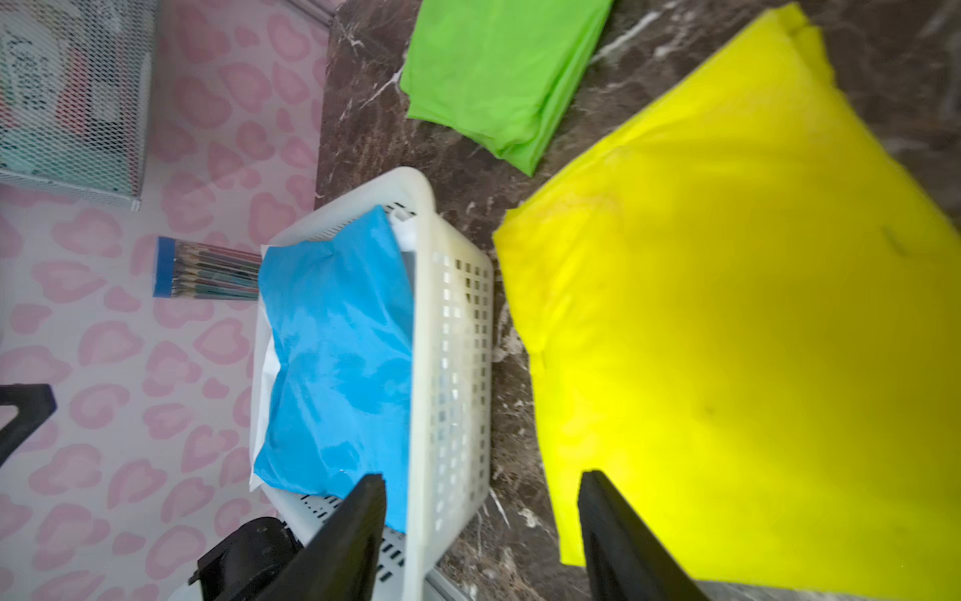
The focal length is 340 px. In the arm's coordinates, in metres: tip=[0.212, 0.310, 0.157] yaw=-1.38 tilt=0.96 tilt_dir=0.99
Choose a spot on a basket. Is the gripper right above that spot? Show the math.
Basket: pixel (455, 272)
Going straight down, the gripper lands at: (636, 431)
Error right in the picture ≈ -0.101 m
Error up in the picture ≈ 0.088 m
Picture right, in the arm's axes = (cos(yaw), sin(yaw)) = (cos(-1.38), sin(-1.38)) = (0.190, -0.982)
Picture up, in the arm's axes = (-sin(yaw), cos(yaw)) = (0.982, 0.190)
Move = error right · picture right + error up · picture up = -0.101 · (0.190, -0.982) + 0.088 · (0.982, 0.190) = (0.067, 0.116) m
New position = tip + move = (0.212, 0.310) + (0.067, 0.116) = (0.279, 0.426) m
Length of the move = √(0.067² + 0.116²) = 0.134 m
Lined up (within 0.02 m)? 0.134 ≥ 0.02, so no
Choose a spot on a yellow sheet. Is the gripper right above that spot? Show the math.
Yellow sheet: pixel (732, 264)
Going straight down, the gripper lands at: (636, 431)
Error right in the picture ≈ 0.046 m
Error up in the picture ≈ 0.075 m
Picture right, in the arm's axes = (cos(yaw), sin(yaw)) = (cos(-1.38), sin(-1.38)) = (0.190, -0.982)
Picture up, in the arm's axes = (-sin(yaw), cos(yaw)) = (0.982, 0.190)
Move = error right · picture right + error up · picture up = 0.046 · (0.190, -0.982) + 0.075 · (0.982, 0.190) = (0.082, -0.031) m
New position = tip + move = (0.212, 0.310) + (0.082, -0.031) = (0.294, 0.279) m
Length of the move = √(0.082² + (-0.031)²) = 0.088 m
Lined up (within 0.02 m)? 0.088 ≥ 0.02, so no
